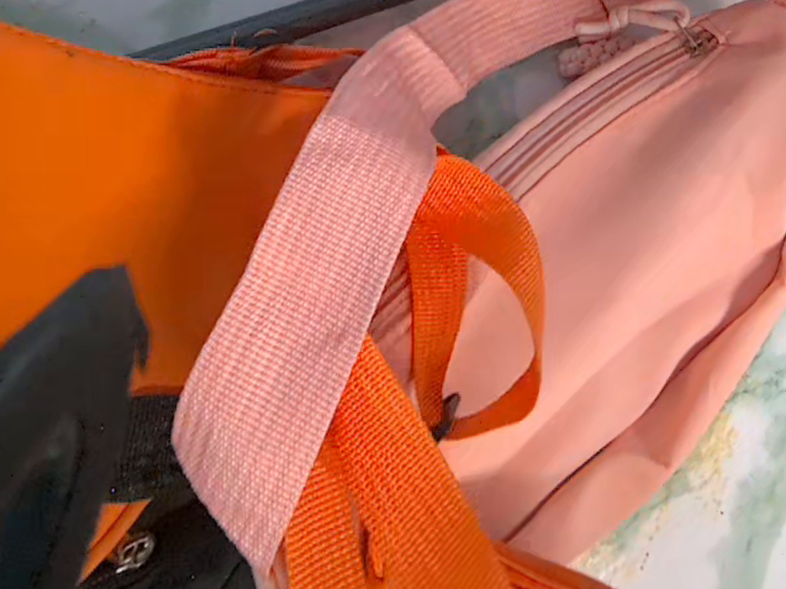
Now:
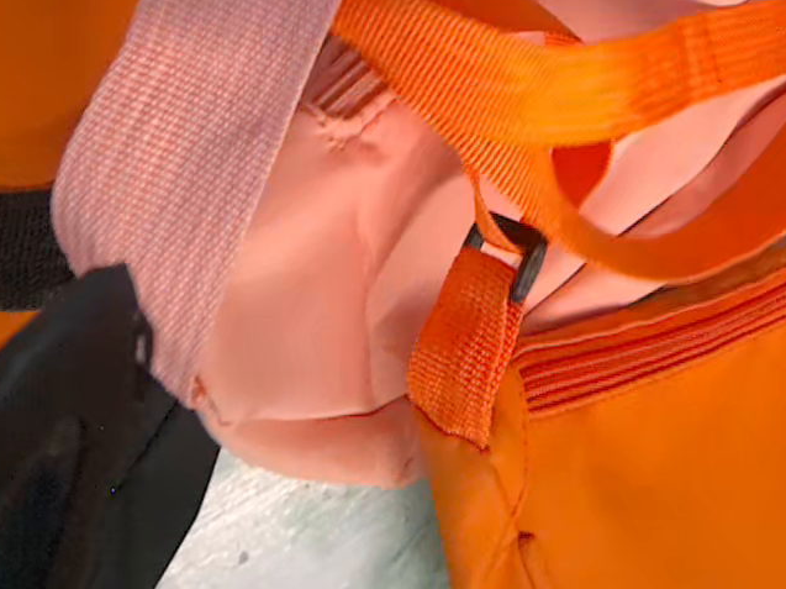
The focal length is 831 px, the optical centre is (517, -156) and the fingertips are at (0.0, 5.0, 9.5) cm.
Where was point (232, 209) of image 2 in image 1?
[320, 403]
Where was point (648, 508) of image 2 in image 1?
out of view
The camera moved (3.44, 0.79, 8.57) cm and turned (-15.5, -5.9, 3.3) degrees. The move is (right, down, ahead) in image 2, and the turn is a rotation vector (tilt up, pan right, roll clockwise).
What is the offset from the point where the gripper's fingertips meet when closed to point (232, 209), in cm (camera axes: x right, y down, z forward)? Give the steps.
In image 1: (320, 403)
Lens distortion: small
Without the rotation = (320, 403) rotated by (15.5, 5.9, -3.3) degrees = (450, 121)
Shift in x = 450 − 232 = 218 px
Pixels from centre = 450 − 517 = -67 px
Depth = (focal length × move right − pixels from centre × move ahead) / shift = (831 × 3.44 − (-67) × 8.57) / 218 = (2858.64 − (-574.19)) / 218 = 3432.83 / 218 = 15.7 cm
Right of the camera ≈ -5.4 cm
Down from the camera ≈ 6.5 cm
From the fingertips = (right, down, depth) − fingertips = (-5.4, 6.5, 15.7) − (0.0, 5.0, 9.5) = (-5.4, 1.5, 6.2) cm
Would closing now pinch that exact spot? no
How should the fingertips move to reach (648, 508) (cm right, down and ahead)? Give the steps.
In image 1: out of view, so can't triangulate
Depth by eye ≈ 26.7 cm
Right of the camera ≈ 4.2 cm
Down from the camera ≈ 20.0 cm
From the fingertips = (right, down, depth) − fingertips = (4.2, 20.0, 26.7) − (0.0, 5.0, 9.5) = (4.2, 15.0, 17.2) cm
Would closing now pinch that exact spot? no
